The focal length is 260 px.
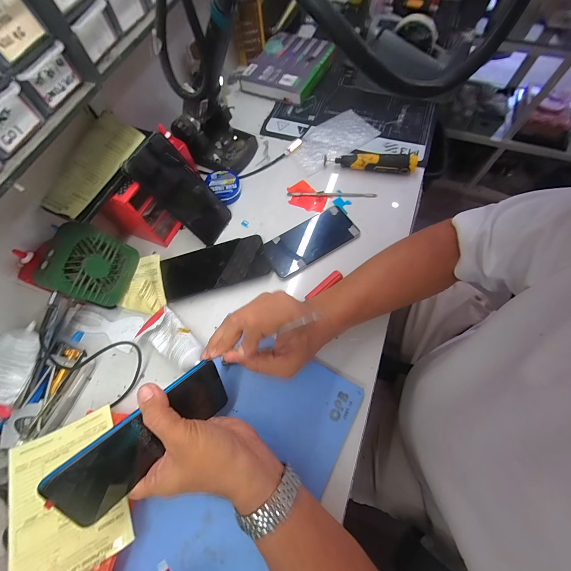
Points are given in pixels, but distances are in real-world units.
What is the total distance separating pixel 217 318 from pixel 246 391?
11.7cm

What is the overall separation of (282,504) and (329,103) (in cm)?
65.9

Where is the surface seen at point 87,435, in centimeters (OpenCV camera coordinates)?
(-24.3, 18.4, 32.0)

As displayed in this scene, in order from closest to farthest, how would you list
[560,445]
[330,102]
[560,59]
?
[560,445] < [330,102] < [560,59]

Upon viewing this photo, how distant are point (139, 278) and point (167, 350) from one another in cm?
12.9

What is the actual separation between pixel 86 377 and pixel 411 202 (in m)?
0.586

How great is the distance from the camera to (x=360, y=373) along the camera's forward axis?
360 mm

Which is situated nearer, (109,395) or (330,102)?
(109,395)

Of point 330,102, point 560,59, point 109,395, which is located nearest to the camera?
point 109,395

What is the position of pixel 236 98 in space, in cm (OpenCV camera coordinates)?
(-11.5, -43.7, 60.8)

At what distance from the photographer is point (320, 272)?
0.418 meters

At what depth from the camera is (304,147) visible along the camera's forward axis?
521 millimetres

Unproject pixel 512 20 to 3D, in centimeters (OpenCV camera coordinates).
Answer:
(23.6, -27.7, 27.1)

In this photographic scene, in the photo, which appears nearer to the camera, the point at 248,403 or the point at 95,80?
the point at 95,80

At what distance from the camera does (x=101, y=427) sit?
1.066ft

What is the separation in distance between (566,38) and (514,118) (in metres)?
0.453

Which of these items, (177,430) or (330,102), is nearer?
(177,430)

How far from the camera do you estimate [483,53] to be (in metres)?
0.285

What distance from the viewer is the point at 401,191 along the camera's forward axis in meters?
0.473

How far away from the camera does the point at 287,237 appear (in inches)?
17.43

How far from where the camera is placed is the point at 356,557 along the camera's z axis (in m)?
0.258

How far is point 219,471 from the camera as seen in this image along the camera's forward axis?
234 mm

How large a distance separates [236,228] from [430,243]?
1.001 feet
